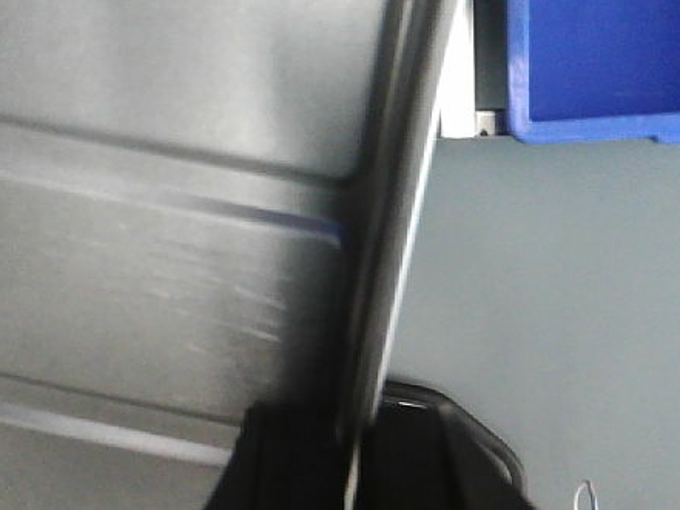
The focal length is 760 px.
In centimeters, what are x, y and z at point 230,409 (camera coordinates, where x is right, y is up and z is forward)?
(-2.0, -2.8, 13.9)

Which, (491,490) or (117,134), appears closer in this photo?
(491,490)

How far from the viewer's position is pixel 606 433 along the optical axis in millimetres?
927

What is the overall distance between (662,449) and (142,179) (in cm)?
94.0

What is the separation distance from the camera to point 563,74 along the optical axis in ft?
2.72

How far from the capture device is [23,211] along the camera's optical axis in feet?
0.44

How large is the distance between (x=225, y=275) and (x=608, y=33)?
76.4 cm

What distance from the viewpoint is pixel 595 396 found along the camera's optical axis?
0.92 metres

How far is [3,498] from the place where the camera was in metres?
0.15

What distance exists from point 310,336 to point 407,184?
3.9 centimetres

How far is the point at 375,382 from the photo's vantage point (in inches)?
4.28

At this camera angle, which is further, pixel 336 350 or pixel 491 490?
pixel 336 350

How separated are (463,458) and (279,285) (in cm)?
4.8

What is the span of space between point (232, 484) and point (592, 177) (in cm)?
85.2

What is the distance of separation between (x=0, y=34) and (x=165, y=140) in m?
0.03

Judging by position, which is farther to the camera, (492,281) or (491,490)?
(492,281)

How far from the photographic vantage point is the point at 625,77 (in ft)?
2.70

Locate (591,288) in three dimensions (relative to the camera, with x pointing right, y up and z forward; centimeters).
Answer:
(30.0, -4.1, 91.2)

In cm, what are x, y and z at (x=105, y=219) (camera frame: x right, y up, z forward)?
(-4.0, 0.6, 13.1)

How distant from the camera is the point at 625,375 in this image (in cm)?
92.0

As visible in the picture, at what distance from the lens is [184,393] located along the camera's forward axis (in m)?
0.14

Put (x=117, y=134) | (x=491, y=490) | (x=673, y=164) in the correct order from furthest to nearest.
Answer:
(x=673, y=164) > (x=117, y=134) > (x=491, y=490)

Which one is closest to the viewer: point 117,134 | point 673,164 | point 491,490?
point 491,490
